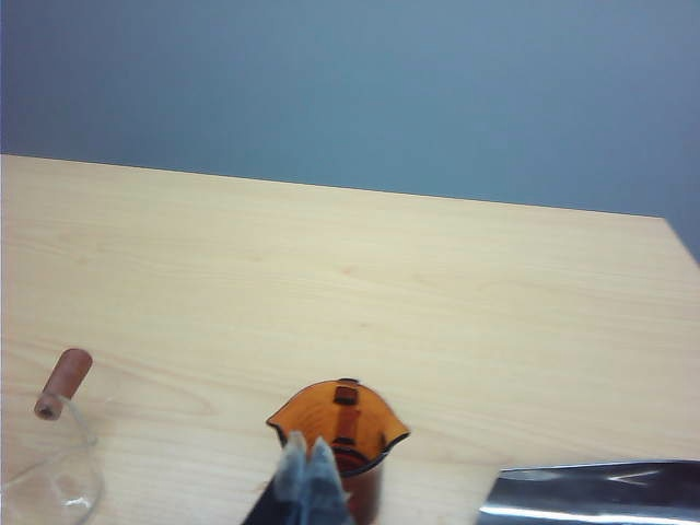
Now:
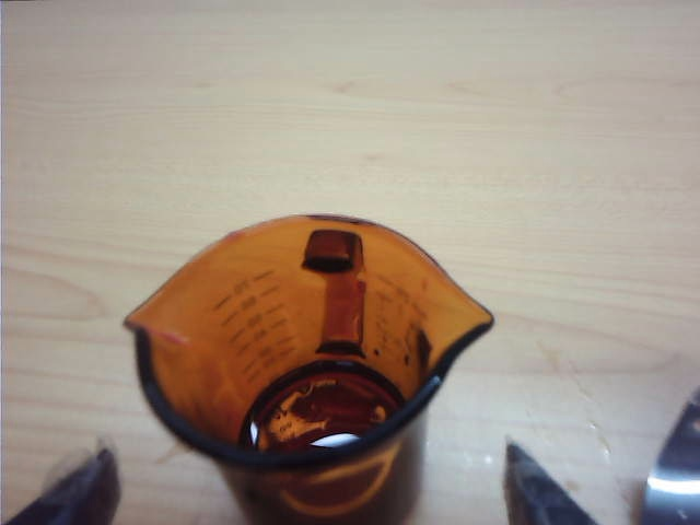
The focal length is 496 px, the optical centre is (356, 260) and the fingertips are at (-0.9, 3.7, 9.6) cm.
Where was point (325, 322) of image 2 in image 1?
[339, 428]
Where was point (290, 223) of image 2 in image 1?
[329, 383]
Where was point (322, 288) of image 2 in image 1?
[338, 412]
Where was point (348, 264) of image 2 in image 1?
[352, 402]
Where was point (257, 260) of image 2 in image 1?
[315, 398]
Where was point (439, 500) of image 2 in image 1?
[387, 518]
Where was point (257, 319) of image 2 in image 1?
[311, 424]
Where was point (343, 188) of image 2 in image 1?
[345, 345]
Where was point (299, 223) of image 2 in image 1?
[332, 383]
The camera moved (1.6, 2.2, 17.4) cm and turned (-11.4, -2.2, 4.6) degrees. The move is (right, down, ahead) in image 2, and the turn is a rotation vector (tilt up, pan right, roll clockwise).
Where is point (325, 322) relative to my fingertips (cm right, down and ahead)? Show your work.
In image 1: (339, 428)
Lens distortion: small
With the camera's turn undone = (339, 428) rotated by (11.4, 2.2, -4.6) degrees = (367, 324)
Shift in x = 367 - 325 = 42 px
Pixels from centre = 367 - 356 = 11 px
Depth = (focal length * move right - pixels from centre * move ahead) / shift = (496 * 1.6 - 11 * 17.4) / 42 = (793.6 - 191.4) / 42 = 602.2 / 42 = 14.3 cm
Right of the camera = (x - centre x) * depth / focal length = (325 - 356) * 14.3 / 496 = -0.9 cm
Down from the camera = (y - centre y) * depth / focal length = (322 - 260) * 14.3 / 496 = 1.8 cm
Offset = (right, down, depth) - fingertips = (-0.9, 1.8, 14.3) - (-0.9, 3.7, 9.6) = (0.0, -1.9, 4.7) cm
Is that point where the fingertips would close? no
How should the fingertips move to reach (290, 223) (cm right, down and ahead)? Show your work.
In image 1: (329, 383)
Lens distortion: small
With the camera's turn undone = (329, 383) rotated by (11.4, 2.2, -4.6) degrees = (354, 283)
Shift in x = 354 - 290 = 64 px
Pixels from centre = 354 - 356 = -2 px
Depth = (focal length * move right - pixels from centre * move ahead) / shift = (496 * 1.6 - (-2) * 17.4) / 64 = (793.6 - (-34.8)) / 64 = 828.4 / 64 = 12.9 cm
Right of the camera = (x - centre x) * depth / focal length = (290 - 356) * 12.9 / 496 = -1.7 cm
Down from the camera = (y - centre y) * depth / focal length = (223 - 260) * 12.9 / 496 = -1.0 cm
Offset = (right, down, depth) - fingertips = (-1.7, -1.0, 12.9) - (-0.9, 3.7, 9.6) = (-0.8, -4.7, 3.3) cm
Is that point where the fingertips would close? no
